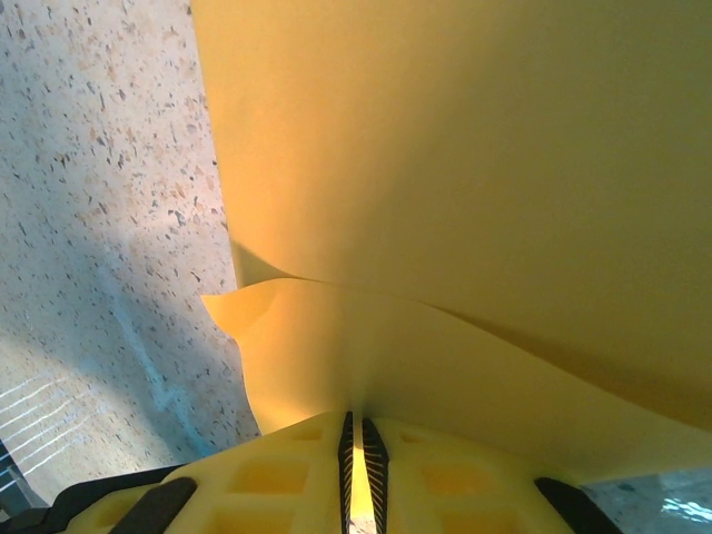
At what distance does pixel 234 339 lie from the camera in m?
0.109

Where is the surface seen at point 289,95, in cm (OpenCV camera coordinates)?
(-1.1, -2.8, 6.9)

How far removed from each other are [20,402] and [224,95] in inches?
13.89

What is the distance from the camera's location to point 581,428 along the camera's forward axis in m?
0.062

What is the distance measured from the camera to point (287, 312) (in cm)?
8.9

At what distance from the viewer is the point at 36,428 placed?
1.070ft

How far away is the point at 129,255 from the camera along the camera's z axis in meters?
0.123

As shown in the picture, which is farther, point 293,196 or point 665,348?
point 293,196

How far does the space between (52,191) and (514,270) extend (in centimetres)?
14.2

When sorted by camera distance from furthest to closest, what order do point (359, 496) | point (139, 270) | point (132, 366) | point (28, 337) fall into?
point (28, 337) → point (132, 366) → point (139, 270) → point (359, 496)

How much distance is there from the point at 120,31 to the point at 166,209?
0.037 meters

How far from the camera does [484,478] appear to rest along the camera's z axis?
0.212ft

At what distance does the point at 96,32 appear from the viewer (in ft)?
0.298

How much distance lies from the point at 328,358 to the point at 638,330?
0.054 meters

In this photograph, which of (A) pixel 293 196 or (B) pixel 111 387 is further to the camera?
(B) pixel 111 387

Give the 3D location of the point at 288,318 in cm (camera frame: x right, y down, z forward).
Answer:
(-1.4, 1.0, 9.0)

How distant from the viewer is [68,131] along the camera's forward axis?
11.5cm

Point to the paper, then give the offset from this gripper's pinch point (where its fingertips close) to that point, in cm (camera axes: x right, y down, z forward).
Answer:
(445, 167), offset (1.1, -4.9, -3.4)
